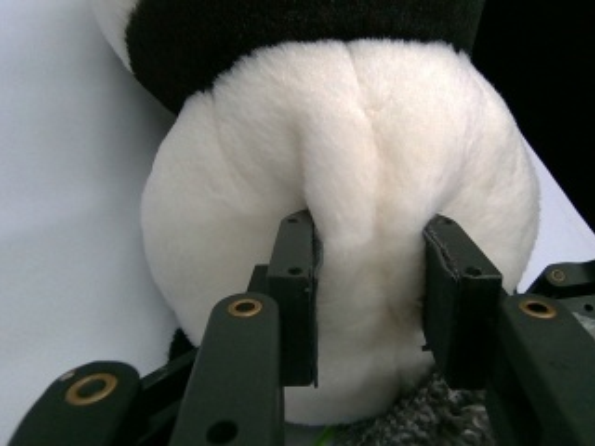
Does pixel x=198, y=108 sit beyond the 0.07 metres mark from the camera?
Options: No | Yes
Yes
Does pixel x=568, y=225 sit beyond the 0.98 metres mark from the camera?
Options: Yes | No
No
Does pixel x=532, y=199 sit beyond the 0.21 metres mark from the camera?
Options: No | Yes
No
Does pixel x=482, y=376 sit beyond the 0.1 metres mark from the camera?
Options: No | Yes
No
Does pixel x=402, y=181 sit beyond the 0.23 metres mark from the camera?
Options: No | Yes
No
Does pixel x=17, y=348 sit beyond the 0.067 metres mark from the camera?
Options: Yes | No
Yes
